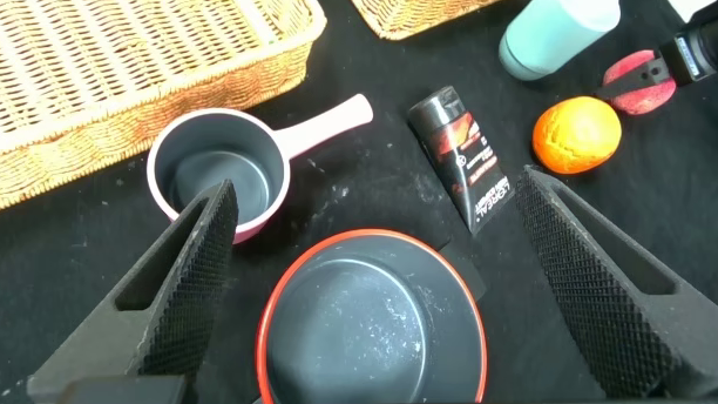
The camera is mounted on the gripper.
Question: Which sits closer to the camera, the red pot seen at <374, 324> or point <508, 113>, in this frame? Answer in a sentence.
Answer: Out of the red pot seen at <374, 324> and point <508, 113>, closest to the camera is the red pot seen at <374, 324>.

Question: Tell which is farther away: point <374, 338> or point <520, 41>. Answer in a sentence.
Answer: Of point <374, 338> and point <520, 41>, the one farther from the camera is point <520, 41>.

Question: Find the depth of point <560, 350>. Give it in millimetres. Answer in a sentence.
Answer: In this image, the depth of point <560, 350> is roughly 344 millimeters.

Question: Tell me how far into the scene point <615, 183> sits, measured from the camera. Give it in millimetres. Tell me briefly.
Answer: In camera coordinates, point <615, 183> has a depth of 444 millimeters.

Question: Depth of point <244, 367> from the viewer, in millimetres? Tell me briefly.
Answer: Point <244, 367> is at a depth of 255 millimeters.

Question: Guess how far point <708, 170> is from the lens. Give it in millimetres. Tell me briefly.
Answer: In camera coordinates, point <708, 170> has a depth of 510 millimeters.

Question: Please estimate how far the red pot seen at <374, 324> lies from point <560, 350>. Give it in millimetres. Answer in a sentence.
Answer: Taking depth into account, the red pot seen at <374, 324> and point <560, 350> are 178 millimeters apart.

